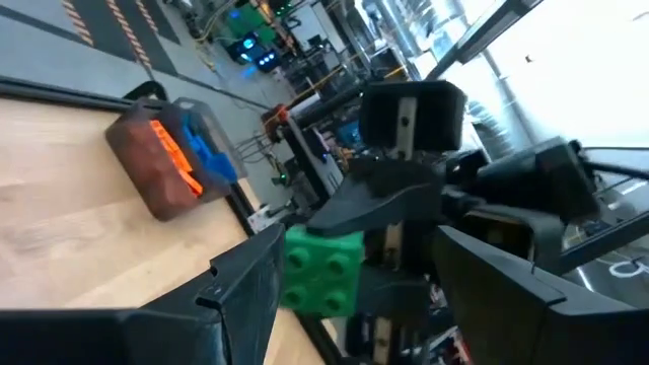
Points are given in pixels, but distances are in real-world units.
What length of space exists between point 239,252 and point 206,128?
0.76 m

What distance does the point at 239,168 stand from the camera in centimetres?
77.2

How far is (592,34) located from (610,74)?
41.0cm

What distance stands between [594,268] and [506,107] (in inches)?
87.06

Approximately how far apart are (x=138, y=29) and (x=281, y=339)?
291.9 centimetres

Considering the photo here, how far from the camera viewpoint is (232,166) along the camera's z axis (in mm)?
743

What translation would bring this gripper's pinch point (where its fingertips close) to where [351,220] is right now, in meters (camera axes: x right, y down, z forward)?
(0.001, -0.004, 0.039)

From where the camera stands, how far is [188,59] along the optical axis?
333.1cm

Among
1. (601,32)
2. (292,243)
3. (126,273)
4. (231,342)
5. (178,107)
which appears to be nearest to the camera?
(231,342)

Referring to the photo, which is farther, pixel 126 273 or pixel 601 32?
pixel 601 32

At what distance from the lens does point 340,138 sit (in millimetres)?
1378

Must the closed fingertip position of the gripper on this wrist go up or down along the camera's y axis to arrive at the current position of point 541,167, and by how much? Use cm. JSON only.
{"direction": "up", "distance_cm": 3.2}

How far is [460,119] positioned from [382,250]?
3.60 inches

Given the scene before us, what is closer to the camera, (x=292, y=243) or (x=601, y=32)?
(x=292, y=243)

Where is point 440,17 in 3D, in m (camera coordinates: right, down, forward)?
(1.482, -2.201, 4.261)

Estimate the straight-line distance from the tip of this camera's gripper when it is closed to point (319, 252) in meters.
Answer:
0.03

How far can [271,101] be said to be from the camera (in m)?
5.28

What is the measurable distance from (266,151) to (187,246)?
3468mm

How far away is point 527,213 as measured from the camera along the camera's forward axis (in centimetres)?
18.9

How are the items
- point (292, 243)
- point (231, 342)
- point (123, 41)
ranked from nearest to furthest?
1. point (231, 342)
2. point (292, 243)
3. point (123, 41)

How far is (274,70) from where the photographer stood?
5.12 meters

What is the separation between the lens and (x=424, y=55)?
4.68 meters

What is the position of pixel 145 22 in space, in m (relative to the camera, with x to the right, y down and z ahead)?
(-1.593, -1.435, 2.857)

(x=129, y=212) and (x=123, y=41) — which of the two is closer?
(x=129, y=212)

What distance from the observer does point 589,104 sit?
3403mm

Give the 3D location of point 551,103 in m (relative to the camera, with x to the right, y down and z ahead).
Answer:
(2.645, -0.973, 3.843)

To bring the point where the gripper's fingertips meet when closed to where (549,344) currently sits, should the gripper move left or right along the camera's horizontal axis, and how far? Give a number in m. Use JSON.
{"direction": "right", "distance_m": 0.028}
